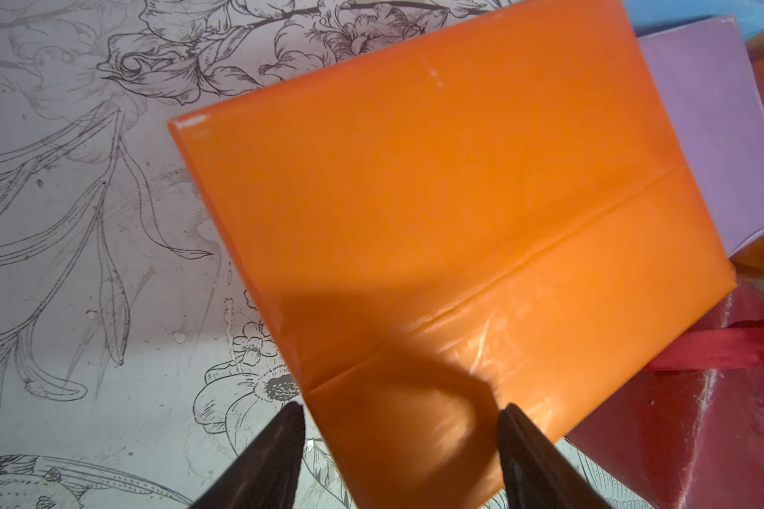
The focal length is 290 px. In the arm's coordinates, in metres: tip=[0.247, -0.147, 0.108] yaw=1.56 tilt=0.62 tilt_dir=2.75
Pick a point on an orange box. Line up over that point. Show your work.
Orange box: pixel (451, 203)
Going straight down, the gripper lands at: (402, 420)
Gap right in the image ≈ 0.014 m
Gap up in the image ≈ 0.066 m
Image right, in the arm's axes = (cos(yaw), sin(yaw)) = (cos(1.56), sin(1.56)) = (0.011, 1.000)
Image up, in the arm's axes = (-sin(yaw), cos(yaw)) = (-1.000, 0.011)
Move = gap right * image right + gap up * image up = 0.014 * (0.011, 1.000) + 0.066 * (-1.000, 0.011) = (-0.066, 0.015) m
Goal = tip + move = (0.247, -0.147) + (-0.066, 0.015) = (0.181, -0.132) m
Length of the move = sqrt((-0.066)^2 + 0.015^2) = 0.068 m
Already lined up (within 0.02 m)? 0.068 >= 0.02, so no
